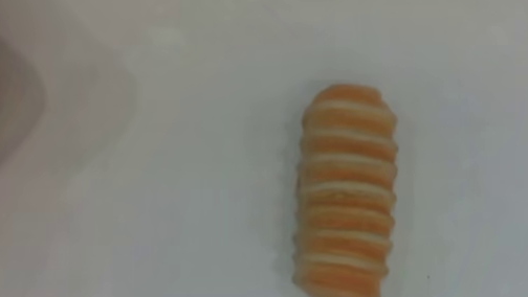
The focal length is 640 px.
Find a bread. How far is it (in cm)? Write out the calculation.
Pixel: (348, 145)
Opposite edges: (297, 195), (395, 199)
Size in pixels = sqrt((395 - 297)^2 + (199 - 195)^2) = 98 px
True size: about 6.2 cm
Depth = focal length * true size / size in pixels = 640 * 6.2 / 98 = 40.5 cm
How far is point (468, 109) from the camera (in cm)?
45.4
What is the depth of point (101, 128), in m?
0.446
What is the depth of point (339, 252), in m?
0.382
